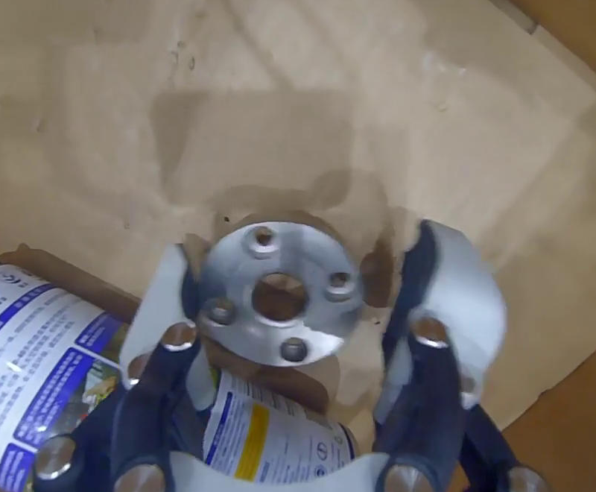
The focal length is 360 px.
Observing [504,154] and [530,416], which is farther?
[530,416]

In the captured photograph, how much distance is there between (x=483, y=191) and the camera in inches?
5.01

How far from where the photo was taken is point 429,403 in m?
0.071

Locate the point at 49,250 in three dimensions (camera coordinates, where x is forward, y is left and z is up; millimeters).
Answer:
(137, 100, -2)

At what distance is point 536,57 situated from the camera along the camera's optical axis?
4.34 inches

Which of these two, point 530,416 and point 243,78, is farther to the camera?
point 530,416

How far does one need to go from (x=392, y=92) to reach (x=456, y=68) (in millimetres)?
21

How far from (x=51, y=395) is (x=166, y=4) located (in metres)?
0.121

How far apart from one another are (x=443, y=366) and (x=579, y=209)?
3.88 inches

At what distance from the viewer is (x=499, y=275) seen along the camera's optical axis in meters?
0.139

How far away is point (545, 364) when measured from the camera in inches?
6.07

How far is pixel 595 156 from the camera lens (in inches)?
4.78

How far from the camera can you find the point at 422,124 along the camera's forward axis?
119mm

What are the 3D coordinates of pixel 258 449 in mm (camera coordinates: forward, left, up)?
(114, 14, -67)

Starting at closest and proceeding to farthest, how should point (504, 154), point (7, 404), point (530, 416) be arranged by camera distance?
point (7, 404), point (504, 154), point (530, 416)

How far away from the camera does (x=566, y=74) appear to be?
11.2cm

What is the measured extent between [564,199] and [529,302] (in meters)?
0.043

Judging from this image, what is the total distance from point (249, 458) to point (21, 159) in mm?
132

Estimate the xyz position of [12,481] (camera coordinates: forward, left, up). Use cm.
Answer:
(9.3, 8.1, -6.7)

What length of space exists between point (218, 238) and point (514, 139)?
0.364 feet

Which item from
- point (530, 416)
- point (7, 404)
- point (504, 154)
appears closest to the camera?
point (7, 404)

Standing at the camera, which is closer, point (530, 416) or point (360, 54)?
point (360, 54)

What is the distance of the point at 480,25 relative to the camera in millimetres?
107
